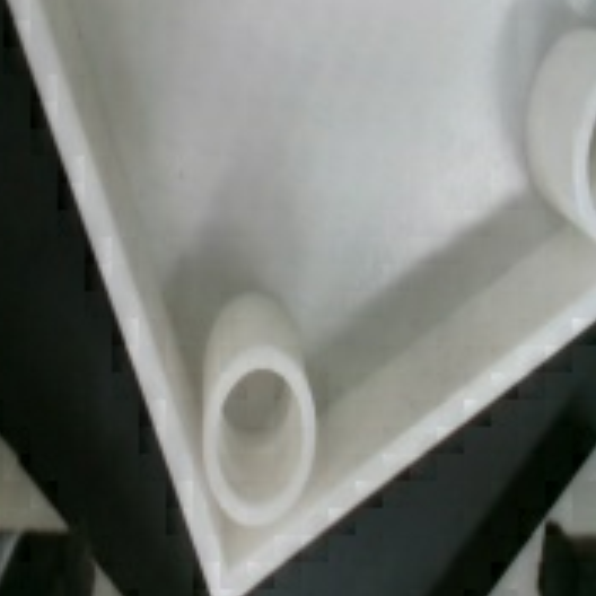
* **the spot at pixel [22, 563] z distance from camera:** 3.0 inches
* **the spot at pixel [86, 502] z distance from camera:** 7.0 inches
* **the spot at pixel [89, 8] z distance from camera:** 5.8 inches
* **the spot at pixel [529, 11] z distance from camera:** 6.6 inches
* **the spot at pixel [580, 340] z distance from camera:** 7.8 inches
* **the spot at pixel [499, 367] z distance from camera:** 6.3 inches
